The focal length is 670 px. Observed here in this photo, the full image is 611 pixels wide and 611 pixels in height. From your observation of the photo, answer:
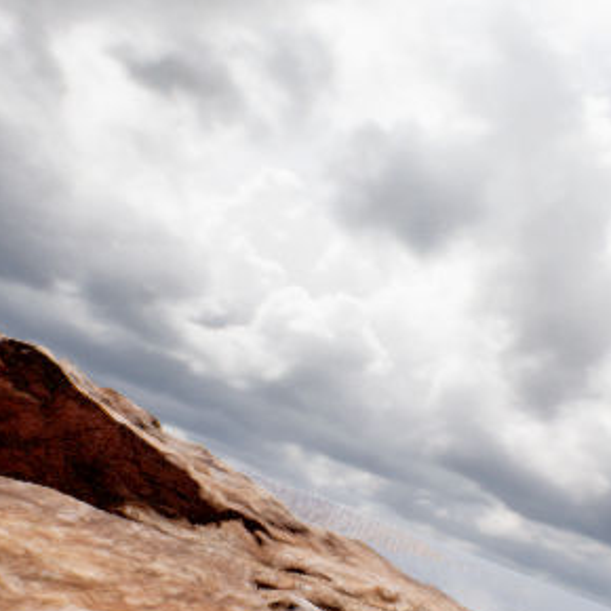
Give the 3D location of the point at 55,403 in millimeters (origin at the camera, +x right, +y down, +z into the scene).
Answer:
(-15634, 6664, 43974)

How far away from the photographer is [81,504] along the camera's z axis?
30.3 metres

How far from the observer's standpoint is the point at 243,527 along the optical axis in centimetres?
4714

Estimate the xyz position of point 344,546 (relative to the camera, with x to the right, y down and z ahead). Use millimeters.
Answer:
(3490, 20858, 55047)

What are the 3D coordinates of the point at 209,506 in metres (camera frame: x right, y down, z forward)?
(-6.55, 14.51, 46.72)

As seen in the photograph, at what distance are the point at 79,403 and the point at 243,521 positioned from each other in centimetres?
1402

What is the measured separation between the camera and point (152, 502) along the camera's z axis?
44225 millimetres

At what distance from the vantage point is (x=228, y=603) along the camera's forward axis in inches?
957

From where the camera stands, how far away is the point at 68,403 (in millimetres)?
44127

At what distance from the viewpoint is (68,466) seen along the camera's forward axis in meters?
41.3

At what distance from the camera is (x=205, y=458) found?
66.0 m

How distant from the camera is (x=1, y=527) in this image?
81.8ft

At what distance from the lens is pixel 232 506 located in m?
48.2
